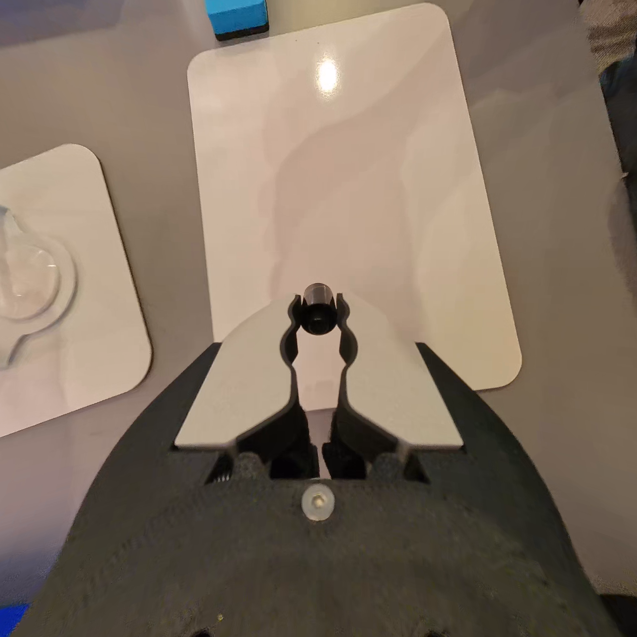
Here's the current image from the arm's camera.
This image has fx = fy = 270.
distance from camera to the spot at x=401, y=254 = 0.211m
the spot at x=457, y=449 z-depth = 0.062m
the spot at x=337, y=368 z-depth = 0.207m
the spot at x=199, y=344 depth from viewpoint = 0.217m
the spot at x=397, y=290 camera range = 0.209m
